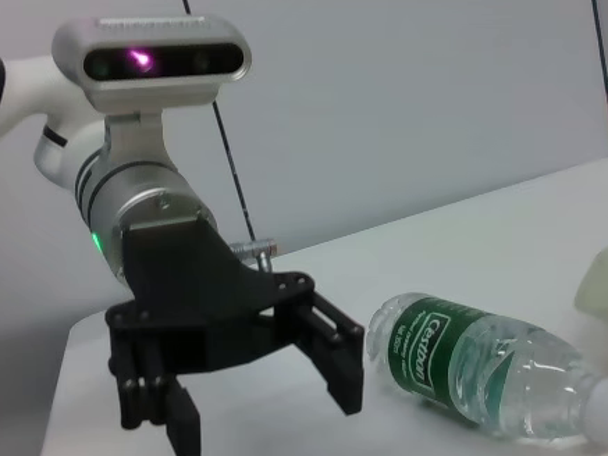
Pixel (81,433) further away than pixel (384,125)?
no

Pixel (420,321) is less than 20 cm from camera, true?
no

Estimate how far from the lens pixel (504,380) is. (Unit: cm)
Around 43.5 cm.

